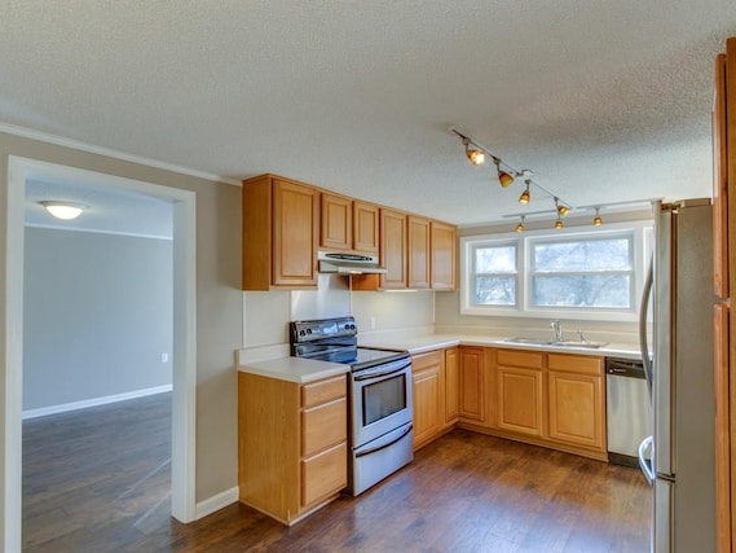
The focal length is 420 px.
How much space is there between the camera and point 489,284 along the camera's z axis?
509 cm

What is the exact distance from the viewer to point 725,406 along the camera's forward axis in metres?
1.23

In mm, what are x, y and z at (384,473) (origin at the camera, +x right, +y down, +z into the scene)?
(126, 1514, 3227)

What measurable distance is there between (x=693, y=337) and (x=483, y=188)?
1.81 metres

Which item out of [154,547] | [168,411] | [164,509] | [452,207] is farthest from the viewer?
[168,411]

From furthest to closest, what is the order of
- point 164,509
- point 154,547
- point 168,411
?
point 168,411 > point 164,509 > point 154,547

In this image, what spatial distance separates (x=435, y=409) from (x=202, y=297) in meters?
2.47

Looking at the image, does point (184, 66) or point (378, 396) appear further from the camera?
point (378, 396)

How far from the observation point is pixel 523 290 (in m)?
4.75

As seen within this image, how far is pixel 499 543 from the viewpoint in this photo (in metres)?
2.45

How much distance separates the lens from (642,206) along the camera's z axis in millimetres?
3966

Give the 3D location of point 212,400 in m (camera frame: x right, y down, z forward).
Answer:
(-1.06, 0.84, 2.80)

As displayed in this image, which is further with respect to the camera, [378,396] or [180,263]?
[378,396]

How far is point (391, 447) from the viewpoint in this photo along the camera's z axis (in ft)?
10.9

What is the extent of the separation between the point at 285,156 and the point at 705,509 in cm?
257

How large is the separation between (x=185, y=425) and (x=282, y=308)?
1.08 m

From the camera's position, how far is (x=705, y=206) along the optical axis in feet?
5.72

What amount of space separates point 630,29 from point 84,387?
249 inches

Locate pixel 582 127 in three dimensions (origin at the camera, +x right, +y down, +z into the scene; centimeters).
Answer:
(104, -72, 208)

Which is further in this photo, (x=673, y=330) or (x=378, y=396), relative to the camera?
(x=378, y=396)

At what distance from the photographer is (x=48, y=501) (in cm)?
283

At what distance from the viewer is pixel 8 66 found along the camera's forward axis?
1.42m

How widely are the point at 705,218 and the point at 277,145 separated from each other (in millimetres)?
1984
